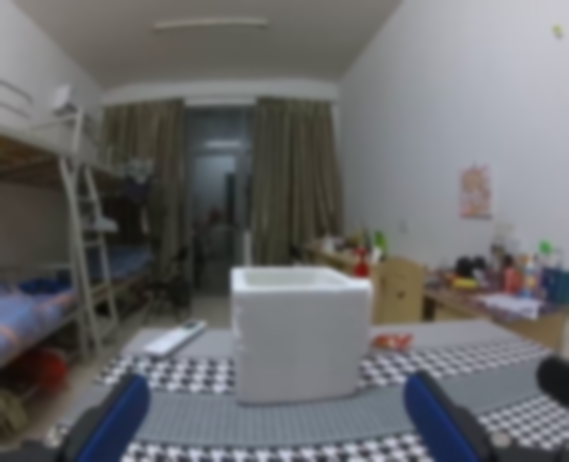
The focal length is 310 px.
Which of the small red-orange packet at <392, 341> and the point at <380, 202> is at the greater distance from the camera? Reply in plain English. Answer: The point at <380, 202> is the more distant one.
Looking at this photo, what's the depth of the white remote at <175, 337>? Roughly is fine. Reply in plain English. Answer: I'd say 550mm.
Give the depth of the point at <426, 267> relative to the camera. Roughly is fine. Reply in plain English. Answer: 2118mm from the camera.
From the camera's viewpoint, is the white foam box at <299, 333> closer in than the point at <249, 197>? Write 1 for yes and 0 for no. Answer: 1
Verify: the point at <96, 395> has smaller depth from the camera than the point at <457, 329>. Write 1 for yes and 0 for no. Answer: 1
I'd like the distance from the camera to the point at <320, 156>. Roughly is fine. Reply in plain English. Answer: The point at <320, 156> sits about 4132mm away.
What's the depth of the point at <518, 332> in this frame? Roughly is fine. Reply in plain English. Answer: It's 780mm away.
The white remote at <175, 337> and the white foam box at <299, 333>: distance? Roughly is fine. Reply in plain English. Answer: approx 309mm
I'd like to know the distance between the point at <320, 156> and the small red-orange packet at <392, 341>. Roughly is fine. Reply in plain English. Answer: 3798mm or so.
